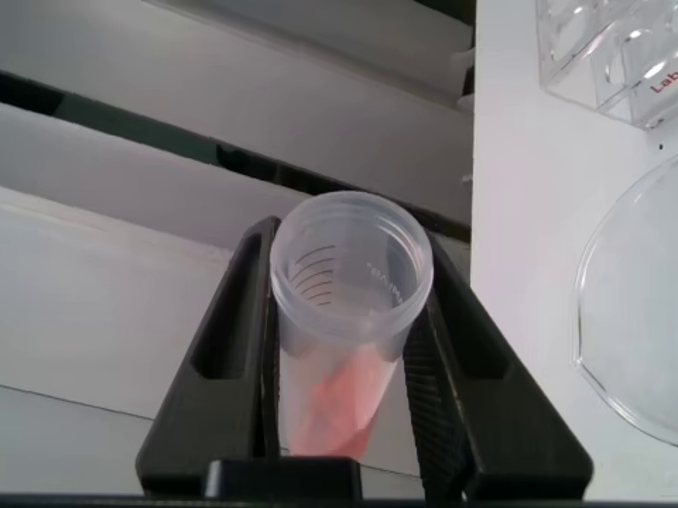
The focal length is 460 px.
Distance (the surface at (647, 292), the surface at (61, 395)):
1077mm
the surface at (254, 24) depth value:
1867mm
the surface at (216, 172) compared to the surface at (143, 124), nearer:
The surface at (216, 172)
